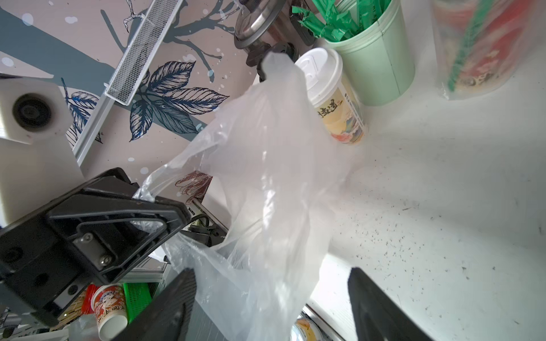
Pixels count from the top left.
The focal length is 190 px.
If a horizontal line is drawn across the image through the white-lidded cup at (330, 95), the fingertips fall below it.
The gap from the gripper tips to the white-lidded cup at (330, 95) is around 237 mm.
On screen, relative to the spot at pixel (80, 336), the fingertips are higher.
